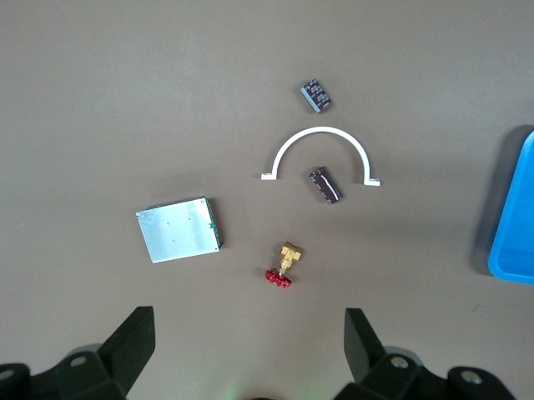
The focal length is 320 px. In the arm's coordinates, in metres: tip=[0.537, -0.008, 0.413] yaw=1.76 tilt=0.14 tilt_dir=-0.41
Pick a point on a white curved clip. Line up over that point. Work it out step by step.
White curved clip: pixel (265, 177)
Spot straight below the gripper: (282, 191)
Gap right in the image ≈ -0.027 m
Gap up in the image ≈ 0.029 m
Image right, in the arm's axes = (cos(yaw), sin(yaw)) = (cos(1.76), sin(1.76)) = (-0.188, 0.982)
Image up, in the arm's axes = (-sin(yaw), cos(yaw)) = (-0.982, -0.188)
Move = gap right · image right + gap up · image up = -0.027 · (-0.188, 0.982) + 0.029 · (-0.982, -0.188) = (-0.023, -0.032) m
New position = tip + move = (0.537, -0.008) + (-0.023, -0.032) = (0.514, -0.040) m
Distance to move = √((-0.023)² + (-0.032)²) = 0.039 m
Already lined up (within 0.02 m)? 0.039 ≥ 0.02, so no
